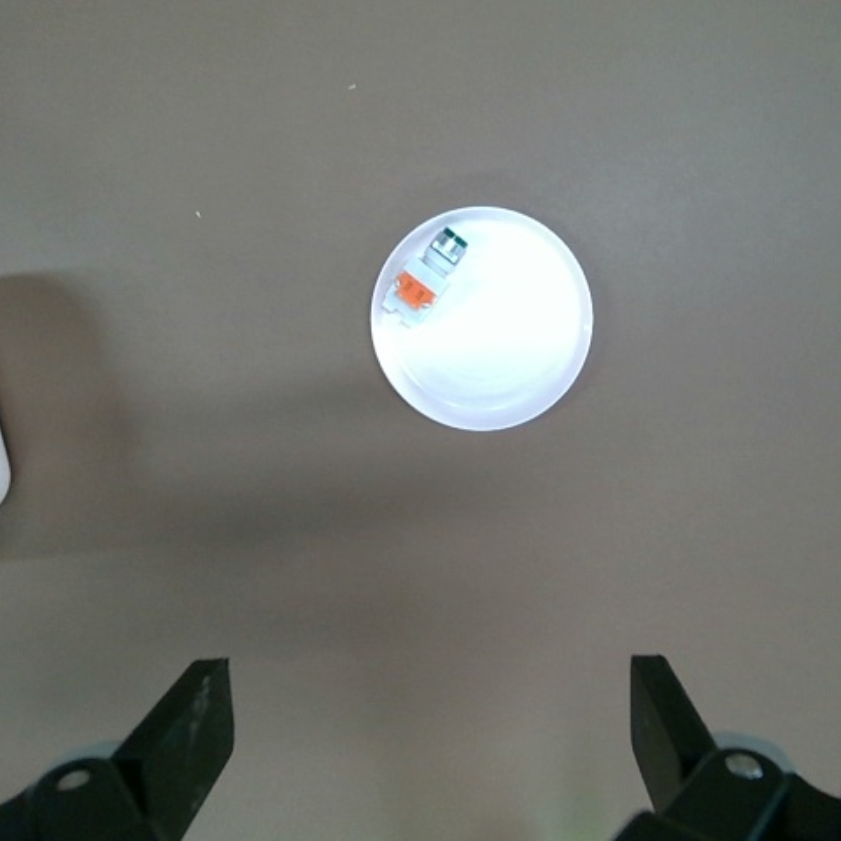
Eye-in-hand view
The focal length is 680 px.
Question: how far in front of the tool tip is the plate at pixel x=500, y=346, along the approach
A rough figure will do.
Answer: 43 cm

Question: Would lining up on the plate at pixel x=500, y=346 mean heading right? Reply YES or NO.
Answer: YES

Question: image from the wrist: is it up or down to get on the plate at pixel x=500, y=346
Answer: up

